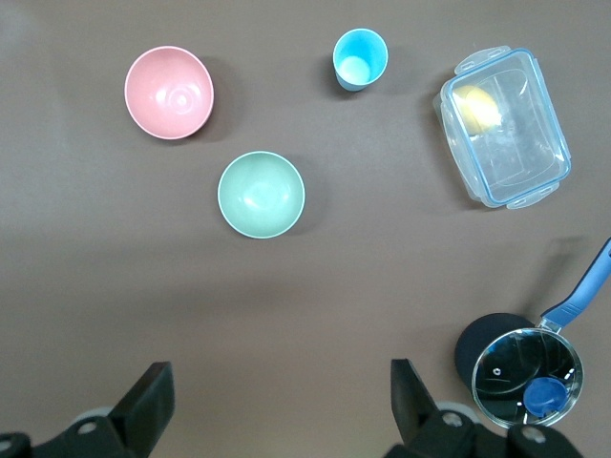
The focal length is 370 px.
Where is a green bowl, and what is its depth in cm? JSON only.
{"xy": [262, 190], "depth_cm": 61.7}
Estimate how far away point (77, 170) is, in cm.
62.1
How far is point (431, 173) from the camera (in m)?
0.617
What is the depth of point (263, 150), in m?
0.616
